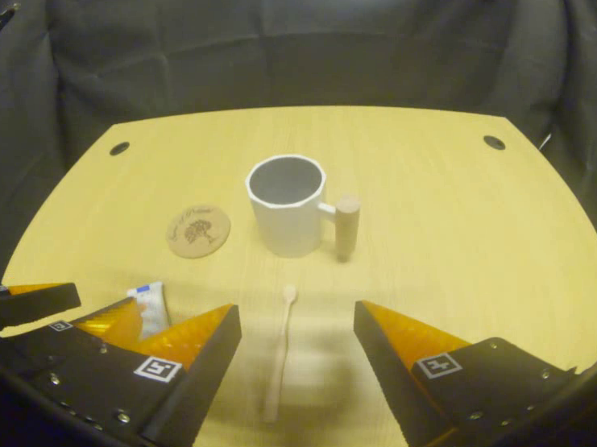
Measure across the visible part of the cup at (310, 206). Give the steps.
True span ≈ 9.0 cm
Edges: (252, 204), (359, 208)
Span in pixels = √((359 − 252)² + (208 − 204)²) = 107 px
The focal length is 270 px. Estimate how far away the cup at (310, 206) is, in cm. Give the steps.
Distance from the camera = focal length × true span ÷ span in pixels = 270 × 9.0 ÷ 107 = 22.7 cm
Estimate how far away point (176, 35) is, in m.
0.526
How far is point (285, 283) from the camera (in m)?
0.271
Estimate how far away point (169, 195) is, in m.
0.379
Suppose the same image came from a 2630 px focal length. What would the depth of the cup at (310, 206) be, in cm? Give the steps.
Distance from the camera = focal length × true span ÷ span in pixels = 2630 × 9.0 ÷ 107 = 221.2 cm
